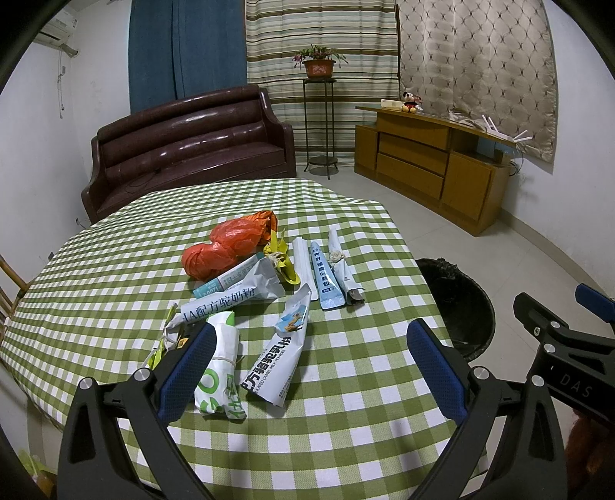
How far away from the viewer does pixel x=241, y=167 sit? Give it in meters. 1.705 meters
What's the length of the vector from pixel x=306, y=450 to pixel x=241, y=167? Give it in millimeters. 1881 millimeters
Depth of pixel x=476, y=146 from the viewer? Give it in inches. 50.2 inches
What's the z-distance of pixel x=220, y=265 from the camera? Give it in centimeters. 23.4 centimeters
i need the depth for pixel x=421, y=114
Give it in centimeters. 140.2 centimeters
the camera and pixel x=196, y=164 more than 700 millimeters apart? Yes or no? yes
